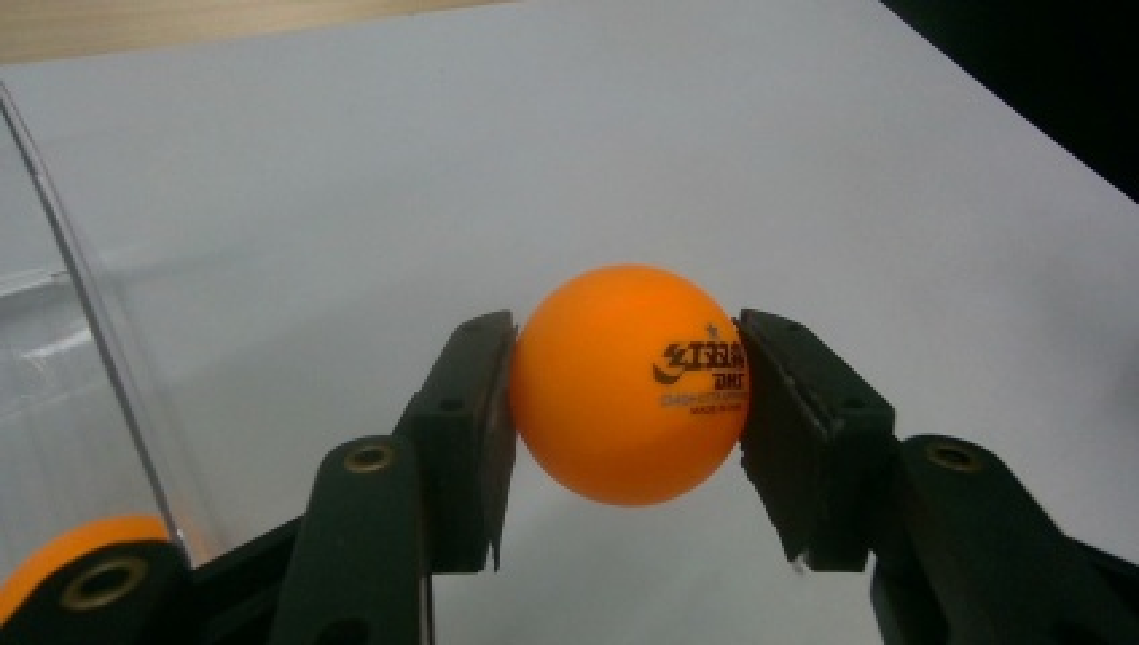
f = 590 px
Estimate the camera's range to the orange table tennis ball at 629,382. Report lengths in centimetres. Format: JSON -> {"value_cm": 7.1}
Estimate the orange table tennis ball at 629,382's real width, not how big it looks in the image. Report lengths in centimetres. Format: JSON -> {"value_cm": 3.2}
